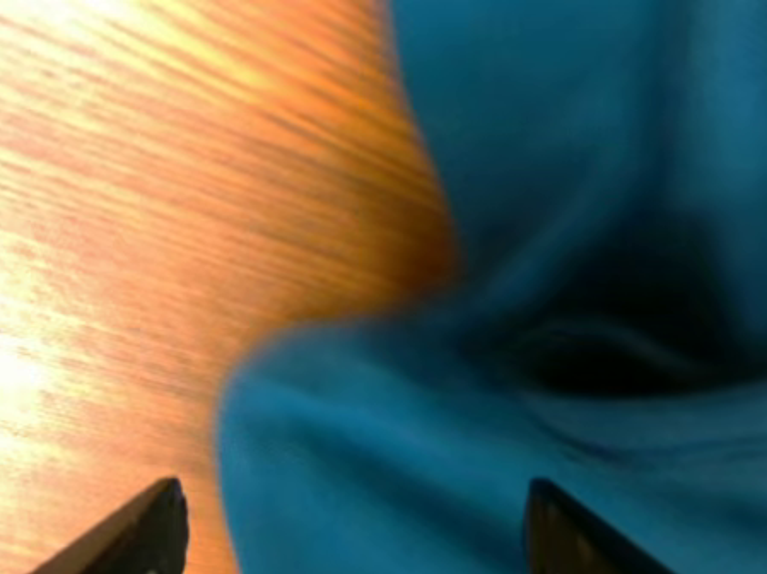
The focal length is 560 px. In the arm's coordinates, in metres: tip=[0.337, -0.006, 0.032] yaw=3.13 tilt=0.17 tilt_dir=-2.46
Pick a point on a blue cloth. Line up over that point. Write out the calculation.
Blue cloth: pixel (653, 359)
Where the gripper would land: (336, 401)
Error right in the image ≈ 0.077 m
Error up in the image ≈ 0.008 m
Image right, in the arm's axes = (cos(yaw), sin(yaw)) = (cos(3.13), sin(3.13)) = (-1.000, 0.012)
Image up, in the arm's axes = (-sin(yaw), cos(yaw)) = (-0.012, -1.000)
Move = error right × image right + error up × image up = 0.077 × (-1.000, 0.012) + 0.008 × (-0.012, -1.000) = (-0.077, -0.007) m
New position = tip + move = (0.337, -0.006) + (-0.077, -0.007) = (0.260, -0.013) m
Length of the move = √((-0.077)² + (-0.007)²) = 0.077 m
Lined up to begin with (within 0.02 m)? 0.077 ≥ 0.02, so no
